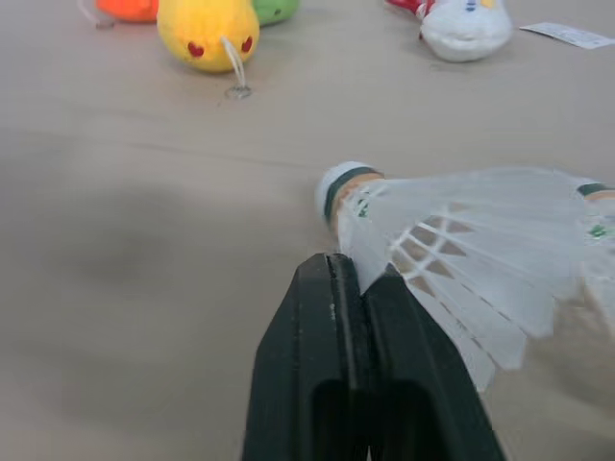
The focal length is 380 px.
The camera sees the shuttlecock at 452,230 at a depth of 13.5 cm.
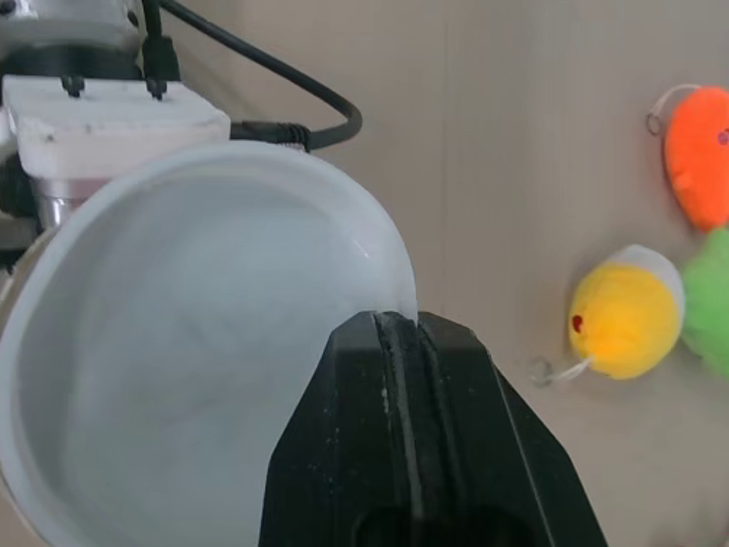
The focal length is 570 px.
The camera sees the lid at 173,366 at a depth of 10.2 cm.
